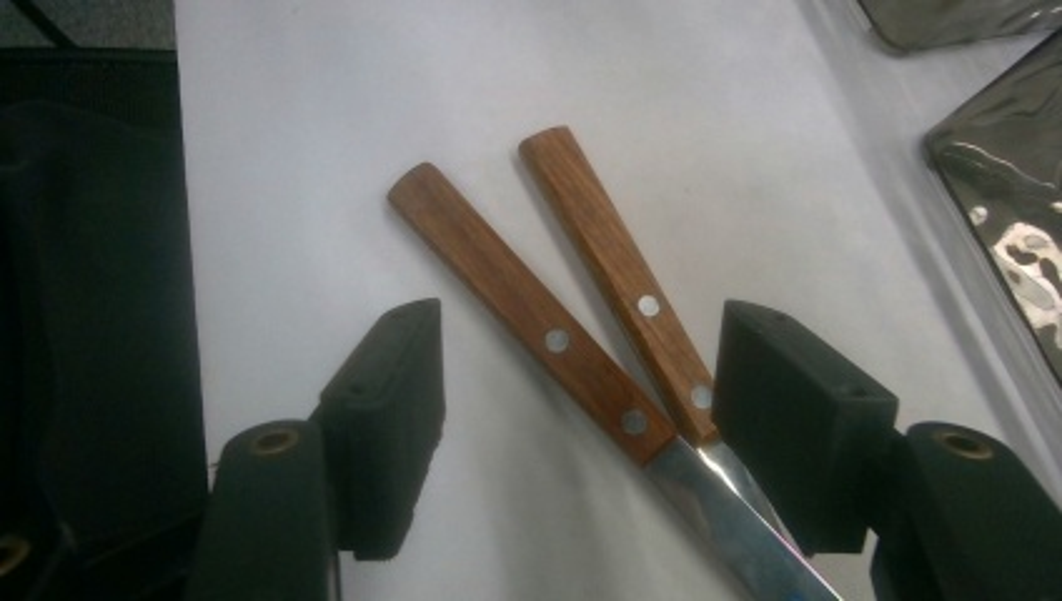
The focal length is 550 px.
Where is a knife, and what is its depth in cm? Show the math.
Location: (767, 567)
Edge pixels: (591, 414), (629, 378)
Size in the image = sqrt((629 - 591)^2 + (414 - 378)^2) = 52 px
Actual size: about 1.3 cm
Depth = focal length * actual size / size in the image = 550 * 1.3 / 52 = 13.8 cm
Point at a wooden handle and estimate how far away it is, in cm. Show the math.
Location: (427, 199)
Edge pixels: (404, 176), (657, 450)
Size in the image = sqrt((657 - 404)^2 + (450 - 176)^2) = 373 px
Actual size: about 9.6 cm
Depth = focal length * actual size / size in the image = 550 * 9.6 / 373 = 14.2 cm
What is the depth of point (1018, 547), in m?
0.050
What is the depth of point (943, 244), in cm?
17.8
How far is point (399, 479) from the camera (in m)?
0.075
